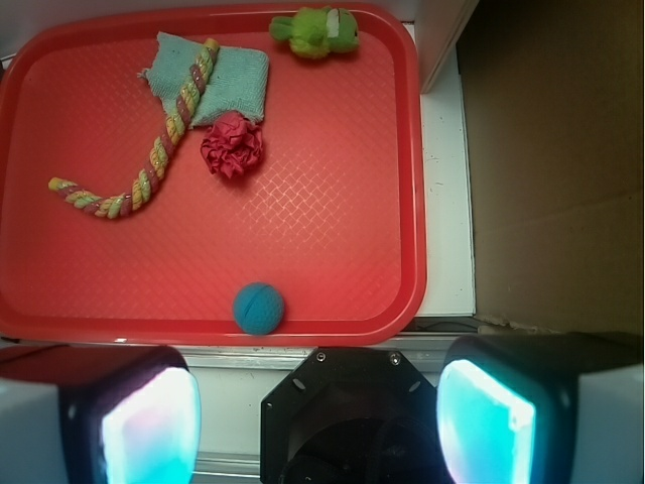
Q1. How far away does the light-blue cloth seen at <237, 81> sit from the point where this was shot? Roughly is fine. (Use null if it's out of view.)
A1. Roughly 30 centimetres from the viewpoint.

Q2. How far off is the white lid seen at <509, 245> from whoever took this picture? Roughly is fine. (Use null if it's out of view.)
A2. null

